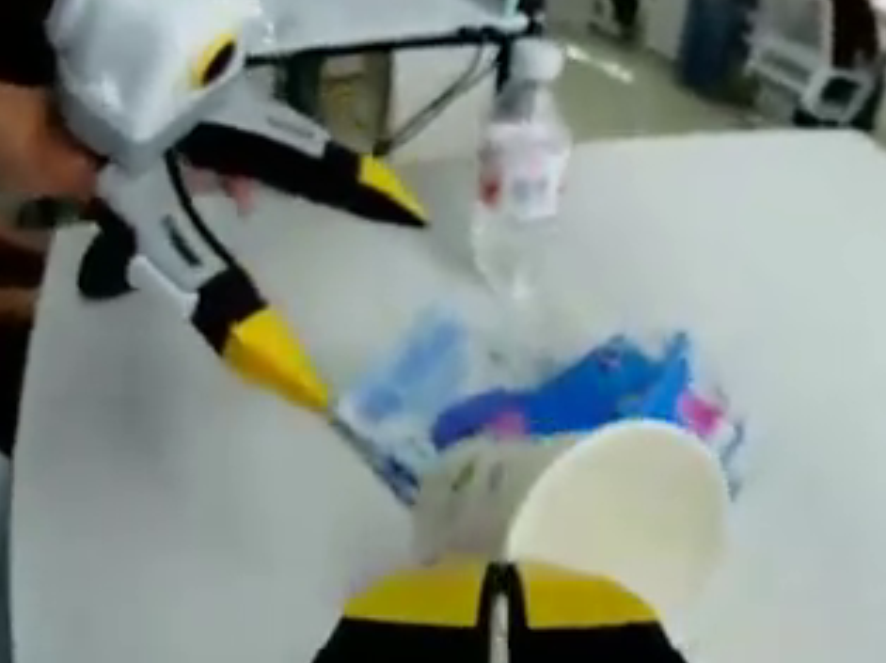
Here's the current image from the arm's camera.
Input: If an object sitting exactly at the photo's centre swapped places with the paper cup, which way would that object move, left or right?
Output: Right.
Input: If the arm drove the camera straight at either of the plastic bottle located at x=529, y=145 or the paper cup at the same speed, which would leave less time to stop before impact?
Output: The paper cup.
